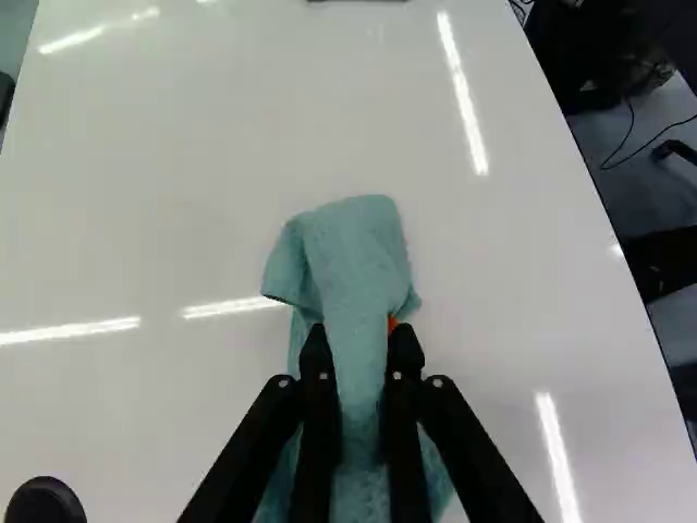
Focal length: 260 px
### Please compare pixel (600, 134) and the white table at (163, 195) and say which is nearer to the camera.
the white table at (163, 195)

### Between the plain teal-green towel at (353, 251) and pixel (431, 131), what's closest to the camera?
the plain teal-green towel at (353, 251)

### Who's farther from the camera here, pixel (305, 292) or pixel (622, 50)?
pixel (622, 50)

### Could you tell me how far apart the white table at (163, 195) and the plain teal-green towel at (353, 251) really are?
18.9 cm

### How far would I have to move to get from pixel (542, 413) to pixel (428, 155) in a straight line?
22.3 cm

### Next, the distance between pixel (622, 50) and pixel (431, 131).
130.6 cm

